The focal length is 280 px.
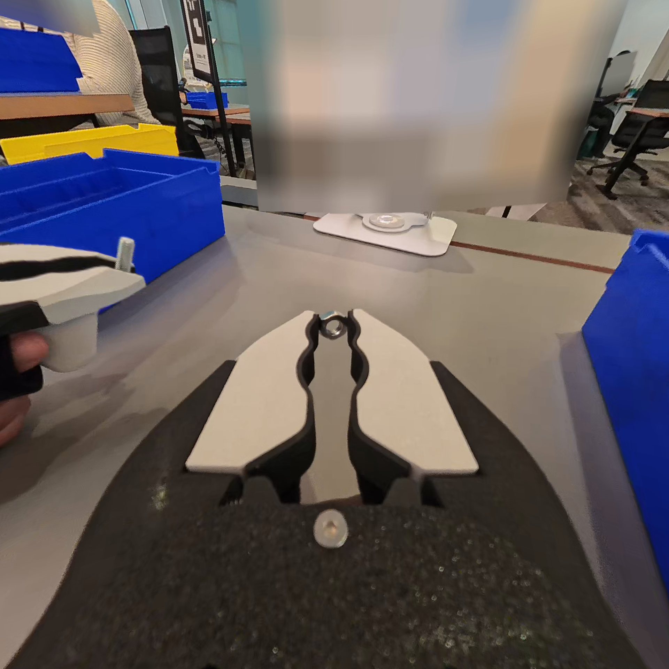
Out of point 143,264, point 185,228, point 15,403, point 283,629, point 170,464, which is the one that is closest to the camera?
point 283,629

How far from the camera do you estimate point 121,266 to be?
0.588ft

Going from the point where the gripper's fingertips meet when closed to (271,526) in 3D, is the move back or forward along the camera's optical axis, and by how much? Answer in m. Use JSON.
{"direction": "back", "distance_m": 0.094}

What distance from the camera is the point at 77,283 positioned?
0.498ft

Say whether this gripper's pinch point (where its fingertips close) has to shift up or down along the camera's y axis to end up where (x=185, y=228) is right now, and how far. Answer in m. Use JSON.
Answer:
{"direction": "up", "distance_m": 0.131}

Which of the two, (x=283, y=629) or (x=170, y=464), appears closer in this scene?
(x=283, y=629)

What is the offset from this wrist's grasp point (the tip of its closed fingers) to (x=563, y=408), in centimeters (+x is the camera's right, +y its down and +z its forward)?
(18.6, 6.9, 8.4)

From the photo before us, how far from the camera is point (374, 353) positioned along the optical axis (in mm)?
98

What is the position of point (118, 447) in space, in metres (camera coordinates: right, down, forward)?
(-0.149, 0.078, 0.194)

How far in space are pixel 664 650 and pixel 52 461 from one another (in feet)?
1.146

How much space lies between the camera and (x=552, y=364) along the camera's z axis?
10.36 inches

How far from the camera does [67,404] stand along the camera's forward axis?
0.217 m

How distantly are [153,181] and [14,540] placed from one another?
465 millimetres

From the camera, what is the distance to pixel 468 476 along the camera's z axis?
6.2 centimetres

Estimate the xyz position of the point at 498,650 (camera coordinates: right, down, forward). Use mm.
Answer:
(22, 42, 37)

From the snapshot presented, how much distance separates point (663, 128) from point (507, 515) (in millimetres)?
4774

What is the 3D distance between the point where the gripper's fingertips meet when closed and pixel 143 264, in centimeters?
29.8

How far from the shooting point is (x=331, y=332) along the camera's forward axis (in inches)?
5.51

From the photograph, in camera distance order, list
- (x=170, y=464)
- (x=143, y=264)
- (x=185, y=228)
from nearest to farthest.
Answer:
1. (x=170, y=464)
2. (x=143, y=264)
3. (x=185, y=228)

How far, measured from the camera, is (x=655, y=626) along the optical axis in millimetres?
136

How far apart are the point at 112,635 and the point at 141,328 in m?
0.299

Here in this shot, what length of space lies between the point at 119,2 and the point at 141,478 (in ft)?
23.573

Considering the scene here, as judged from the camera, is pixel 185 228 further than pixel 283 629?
Yes

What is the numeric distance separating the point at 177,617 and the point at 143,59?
1913 mm

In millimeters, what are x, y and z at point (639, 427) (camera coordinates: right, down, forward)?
(202, 61, 186)

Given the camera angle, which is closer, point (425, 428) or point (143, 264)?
point (425, 428)

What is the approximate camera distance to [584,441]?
206 mm
